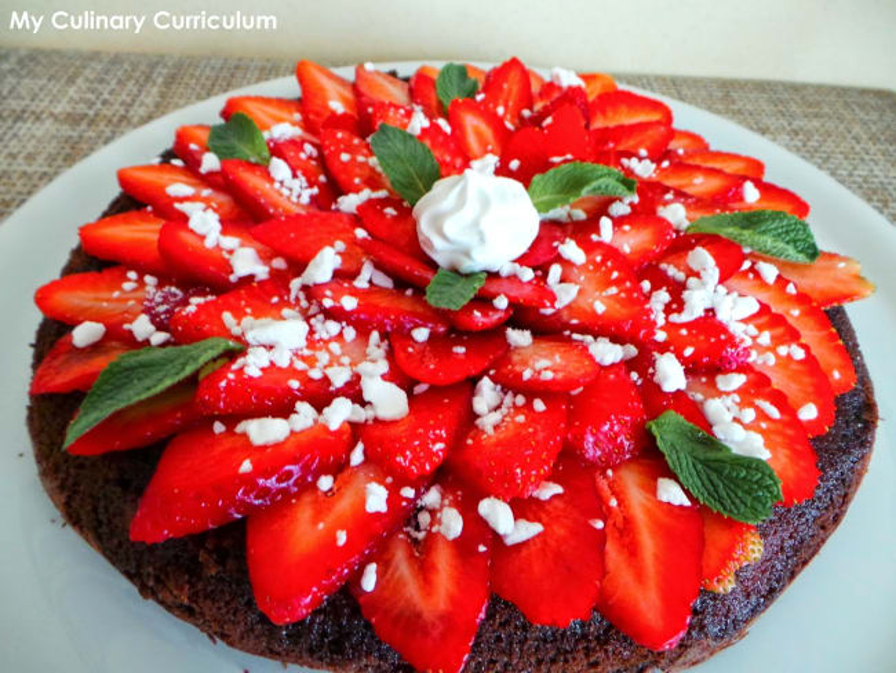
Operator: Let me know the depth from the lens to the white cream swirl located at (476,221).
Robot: ~228 millimeters
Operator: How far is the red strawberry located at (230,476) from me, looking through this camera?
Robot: ~203 millimeters
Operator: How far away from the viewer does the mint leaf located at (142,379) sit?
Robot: ~210 millimeters
